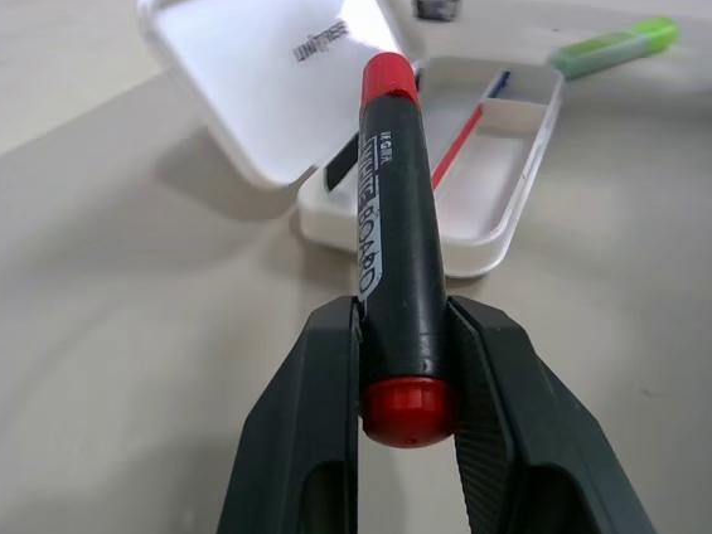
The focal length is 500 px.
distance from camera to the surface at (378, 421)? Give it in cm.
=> 8.1 centimeters.
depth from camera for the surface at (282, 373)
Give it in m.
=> 0.072 meters.
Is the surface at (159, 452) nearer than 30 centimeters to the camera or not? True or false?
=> True.
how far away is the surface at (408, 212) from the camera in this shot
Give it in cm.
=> 11.3 centimeters.
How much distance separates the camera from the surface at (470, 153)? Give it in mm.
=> 232 millimeters.
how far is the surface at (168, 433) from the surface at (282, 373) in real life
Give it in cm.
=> 8.1 centimeters.
